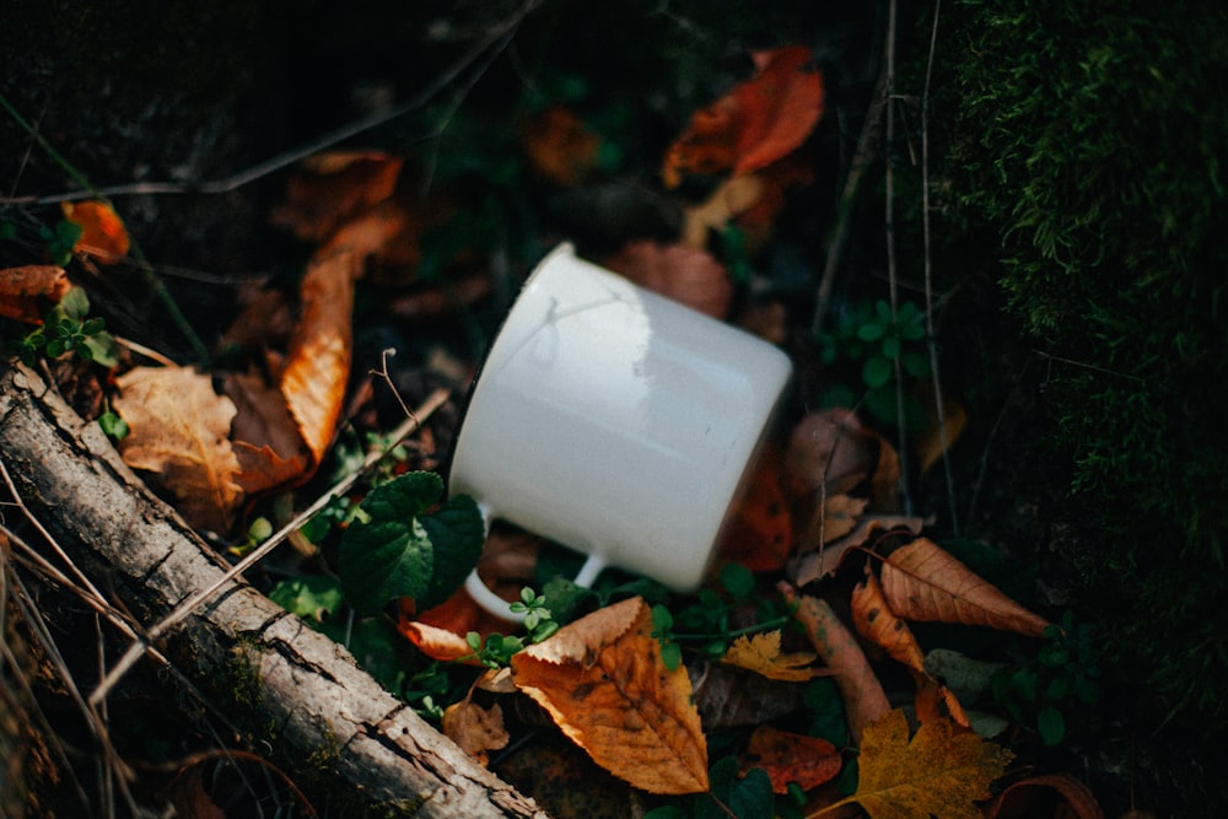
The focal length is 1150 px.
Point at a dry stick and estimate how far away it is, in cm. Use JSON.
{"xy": [262, 549], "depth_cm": 29.4}
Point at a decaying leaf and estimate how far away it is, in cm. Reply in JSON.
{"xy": [619, 699], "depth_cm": 29.2}
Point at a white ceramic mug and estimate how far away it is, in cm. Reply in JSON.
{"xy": [614, 425], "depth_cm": 28.7}
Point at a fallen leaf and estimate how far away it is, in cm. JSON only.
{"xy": [321, 350], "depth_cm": 33.7}
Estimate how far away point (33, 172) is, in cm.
31.8
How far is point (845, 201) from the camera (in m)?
0.352
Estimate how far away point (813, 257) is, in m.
0.375
